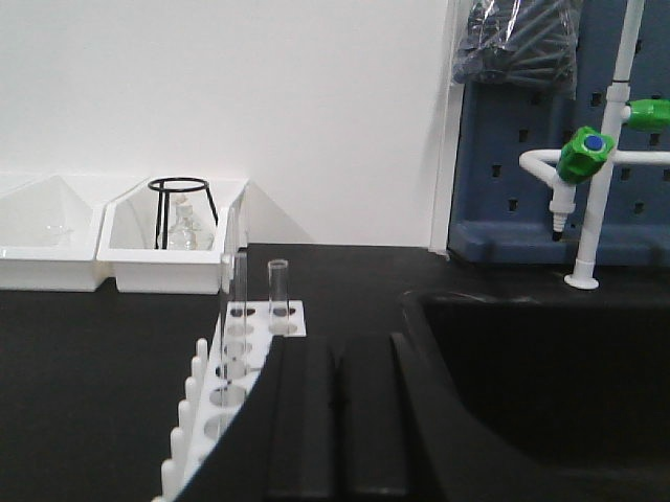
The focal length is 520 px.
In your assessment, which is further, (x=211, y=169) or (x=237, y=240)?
(x=211, y=169)

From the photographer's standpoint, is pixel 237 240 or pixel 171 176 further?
pixel 171 176

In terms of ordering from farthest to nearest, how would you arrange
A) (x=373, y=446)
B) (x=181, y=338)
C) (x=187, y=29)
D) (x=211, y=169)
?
(x=211, y=169), (x=187, y=29), (x=181, y=338), (x=373, y=446)

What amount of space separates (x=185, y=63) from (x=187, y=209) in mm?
233

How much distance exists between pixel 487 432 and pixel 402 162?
0.787 meters

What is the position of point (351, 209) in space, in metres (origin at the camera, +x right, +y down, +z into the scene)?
(0.029, -0.042, 0.872)

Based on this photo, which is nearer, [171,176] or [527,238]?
[527,238]

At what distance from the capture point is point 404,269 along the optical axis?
0.787 meters

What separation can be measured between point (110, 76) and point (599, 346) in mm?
804

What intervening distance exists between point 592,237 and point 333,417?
0.728 m

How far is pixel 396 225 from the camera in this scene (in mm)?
881

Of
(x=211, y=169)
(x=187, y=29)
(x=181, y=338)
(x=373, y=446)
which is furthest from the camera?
(x=211, y=169)

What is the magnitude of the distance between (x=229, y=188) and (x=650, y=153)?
603 mm

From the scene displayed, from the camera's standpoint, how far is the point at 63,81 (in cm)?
79.9

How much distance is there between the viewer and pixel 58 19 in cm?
77.1

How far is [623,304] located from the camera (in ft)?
2.288

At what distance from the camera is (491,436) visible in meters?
0.079

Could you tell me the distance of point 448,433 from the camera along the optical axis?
3.11 inches

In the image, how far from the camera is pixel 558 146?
81.3cm

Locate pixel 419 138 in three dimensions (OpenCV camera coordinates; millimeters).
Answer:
(138, -155, 837)

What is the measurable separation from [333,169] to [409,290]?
25.2 centimetres

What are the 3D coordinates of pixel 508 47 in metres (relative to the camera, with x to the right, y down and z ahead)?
(0.235, -0.253, 0.706)

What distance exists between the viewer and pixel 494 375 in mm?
713
